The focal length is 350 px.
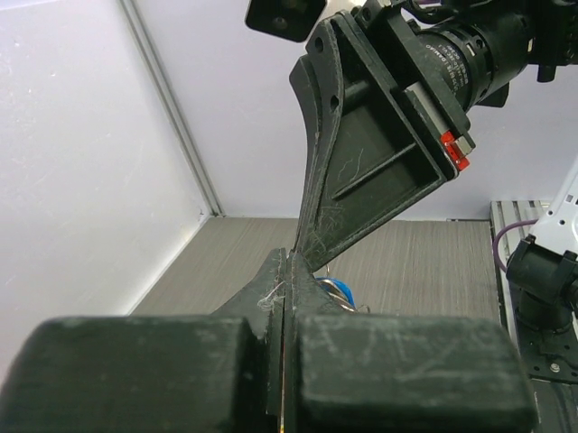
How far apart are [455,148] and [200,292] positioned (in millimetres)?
681

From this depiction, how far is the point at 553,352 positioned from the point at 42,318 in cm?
81.8

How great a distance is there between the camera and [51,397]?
30 mm

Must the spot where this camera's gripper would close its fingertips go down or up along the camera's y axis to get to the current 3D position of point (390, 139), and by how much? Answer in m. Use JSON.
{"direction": "up", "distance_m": 0.057}

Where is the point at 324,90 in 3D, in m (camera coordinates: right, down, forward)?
(0.018, -0.065, 0.179)

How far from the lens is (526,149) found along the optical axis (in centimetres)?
67.8

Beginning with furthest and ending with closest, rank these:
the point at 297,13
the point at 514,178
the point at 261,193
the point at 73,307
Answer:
the point at 261,193 → the point at 514,178 → the point at 73,307 → the point at 297,13

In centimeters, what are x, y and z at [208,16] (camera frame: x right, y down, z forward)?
(-16.8, -41.8, 72.6)

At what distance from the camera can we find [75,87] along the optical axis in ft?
2.197

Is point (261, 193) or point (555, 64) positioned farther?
point (261, 193)

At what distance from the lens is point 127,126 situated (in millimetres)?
778

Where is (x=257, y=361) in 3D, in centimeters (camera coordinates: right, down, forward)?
(-0.4, 1.9, 4.6)

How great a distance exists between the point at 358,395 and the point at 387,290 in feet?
2.116

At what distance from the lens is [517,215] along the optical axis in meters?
0.714

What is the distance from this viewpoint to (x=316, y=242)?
0.540ft

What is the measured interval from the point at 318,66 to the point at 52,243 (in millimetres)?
647

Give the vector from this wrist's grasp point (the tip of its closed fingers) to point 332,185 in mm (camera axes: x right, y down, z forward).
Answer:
(23, -33, 20)

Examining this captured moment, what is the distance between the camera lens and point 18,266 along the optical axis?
0.584 metres

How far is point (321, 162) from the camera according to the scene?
0.171 m

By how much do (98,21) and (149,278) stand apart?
558mm

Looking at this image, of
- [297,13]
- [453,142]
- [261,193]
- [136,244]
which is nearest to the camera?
[453,142]

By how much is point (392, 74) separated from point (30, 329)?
703 millimetres

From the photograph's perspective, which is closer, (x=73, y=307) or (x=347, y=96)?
(x=347, y=96)

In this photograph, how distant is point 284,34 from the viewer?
216mm

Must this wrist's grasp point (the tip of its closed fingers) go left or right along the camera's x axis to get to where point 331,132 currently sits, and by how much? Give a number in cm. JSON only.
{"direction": "right", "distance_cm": 2.3}

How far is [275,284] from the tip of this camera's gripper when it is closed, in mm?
46

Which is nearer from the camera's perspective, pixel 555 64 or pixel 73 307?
pixel 555 64
